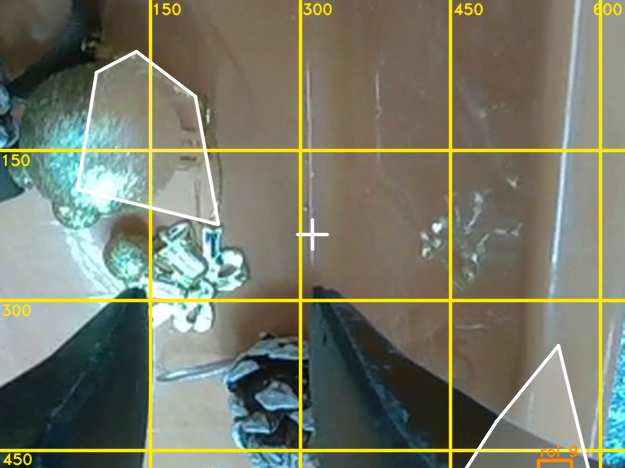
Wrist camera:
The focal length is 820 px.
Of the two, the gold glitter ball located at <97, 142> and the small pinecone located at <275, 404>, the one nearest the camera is the gold glitter ball.
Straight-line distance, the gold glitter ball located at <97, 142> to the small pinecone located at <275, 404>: 4 in.
